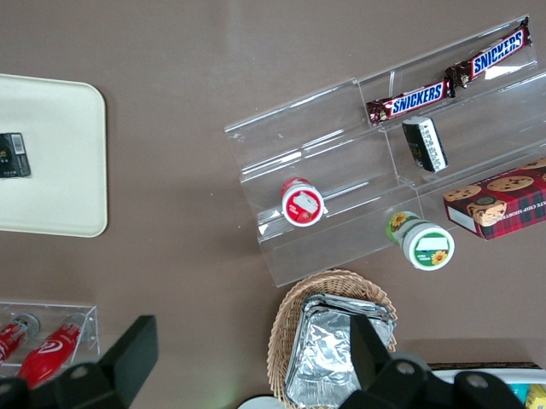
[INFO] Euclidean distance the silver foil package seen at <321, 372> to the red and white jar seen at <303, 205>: 0.321 m
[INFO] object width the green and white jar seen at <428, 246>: 0.049 m
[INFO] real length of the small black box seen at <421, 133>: 0.078 m
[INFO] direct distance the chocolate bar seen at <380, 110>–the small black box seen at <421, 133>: 0.083 m
